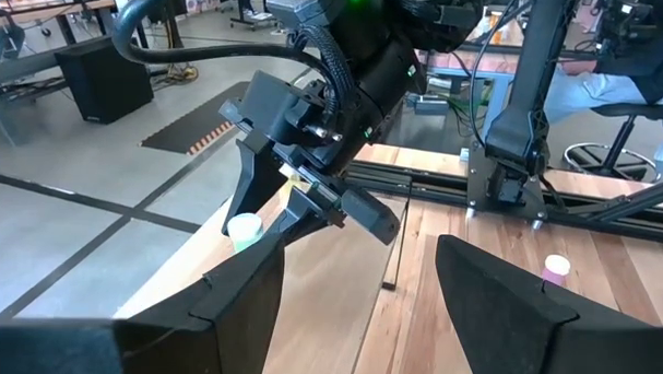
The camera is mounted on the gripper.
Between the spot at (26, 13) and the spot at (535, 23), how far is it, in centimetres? 335.9 cm
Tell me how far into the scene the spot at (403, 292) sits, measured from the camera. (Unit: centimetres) 47.8 cm
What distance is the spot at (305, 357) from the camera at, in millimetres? 255 mm
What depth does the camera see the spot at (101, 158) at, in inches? 97.6 in
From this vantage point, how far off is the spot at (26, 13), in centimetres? 253.5 cm
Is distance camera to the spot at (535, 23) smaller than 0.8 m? yes
